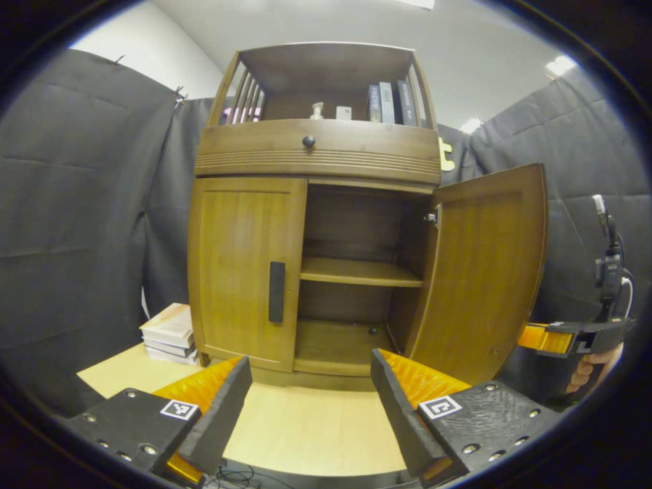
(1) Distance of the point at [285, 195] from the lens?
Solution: 498 millimetres
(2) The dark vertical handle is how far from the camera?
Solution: 482 millimetres
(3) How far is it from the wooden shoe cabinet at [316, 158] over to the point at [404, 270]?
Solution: 430 millimetres
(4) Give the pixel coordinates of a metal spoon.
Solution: Metal spoon not visible
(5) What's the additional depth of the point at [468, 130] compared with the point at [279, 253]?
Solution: 616 millimetres
